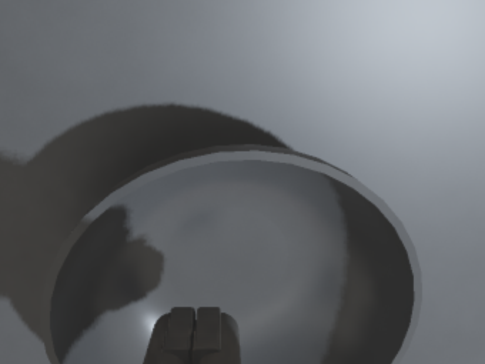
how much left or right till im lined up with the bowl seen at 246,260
Around 1.9 cm right.
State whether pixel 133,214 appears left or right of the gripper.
Pixel 133,214? left.
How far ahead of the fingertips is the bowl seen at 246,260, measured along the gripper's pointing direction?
About 4.2 cm, forward only.
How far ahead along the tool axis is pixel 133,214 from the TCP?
2.3 cm.
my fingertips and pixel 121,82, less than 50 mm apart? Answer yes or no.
No.
